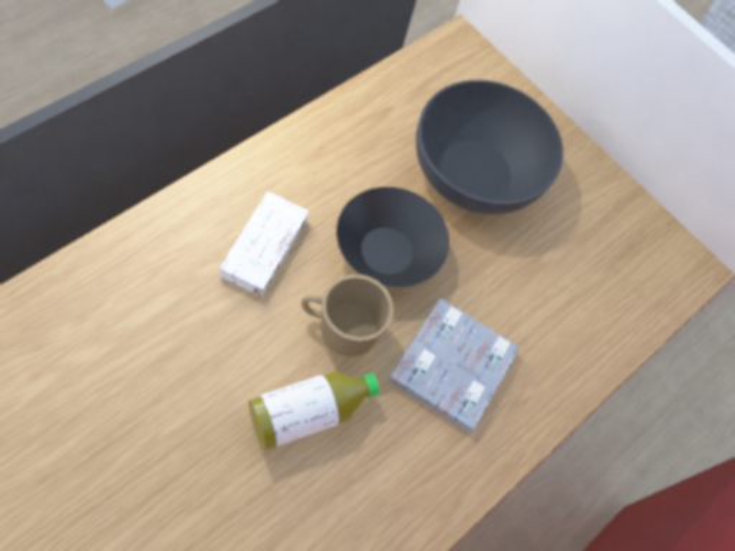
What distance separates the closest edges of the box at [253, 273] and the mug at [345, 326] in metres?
about 0.06 meters
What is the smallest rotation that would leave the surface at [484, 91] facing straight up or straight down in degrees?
about 83°
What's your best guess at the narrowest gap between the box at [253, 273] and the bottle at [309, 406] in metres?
about 0.15 meters
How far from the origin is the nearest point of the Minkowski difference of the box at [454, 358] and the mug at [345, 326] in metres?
about 0.04 meters
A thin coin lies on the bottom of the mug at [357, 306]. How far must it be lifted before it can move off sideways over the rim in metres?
about 0.07 meters
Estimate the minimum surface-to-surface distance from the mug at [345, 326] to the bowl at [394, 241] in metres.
about 0.01 meters
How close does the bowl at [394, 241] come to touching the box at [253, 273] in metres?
about 0.05 meters
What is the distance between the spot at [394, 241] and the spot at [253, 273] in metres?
about 0.22 meters
